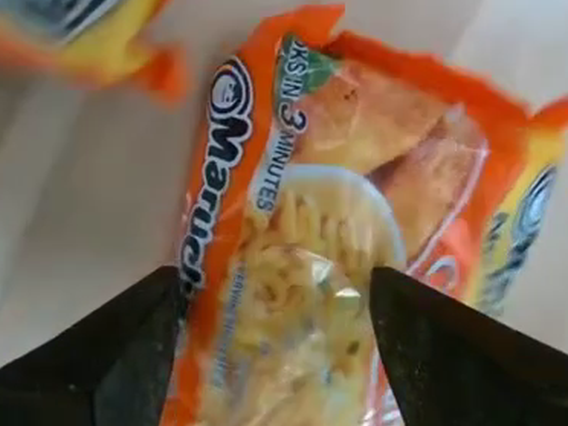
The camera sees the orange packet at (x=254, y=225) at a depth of 10.9 centimeters.
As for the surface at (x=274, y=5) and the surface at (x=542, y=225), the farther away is the surface at (x=542, y=225).
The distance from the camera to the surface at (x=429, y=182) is 12.4 centimeters.
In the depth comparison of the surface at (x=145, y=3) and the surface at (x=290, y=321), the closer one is the surface at (x=145, y=3).
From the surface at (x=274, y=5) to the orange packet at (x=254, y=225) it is 5.5 centimeters.
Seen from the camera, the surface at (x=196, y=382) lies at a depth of 11.3 centimeters.
